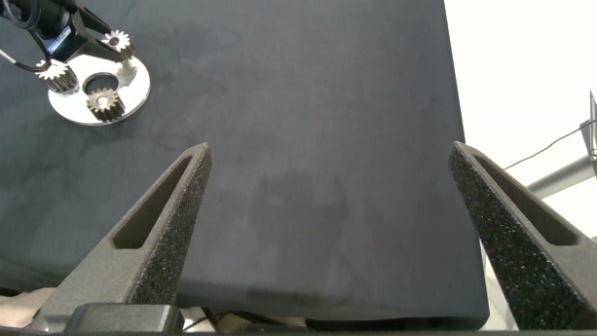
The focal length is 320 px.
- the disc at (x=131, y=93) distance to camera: 47.2cm.
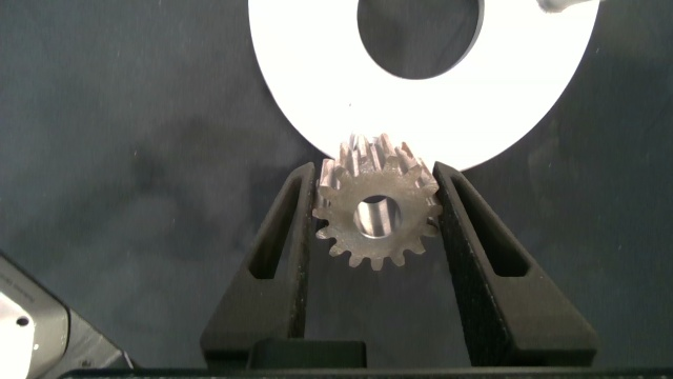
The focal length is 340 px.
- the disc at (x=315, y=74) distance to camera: 14.3cm.
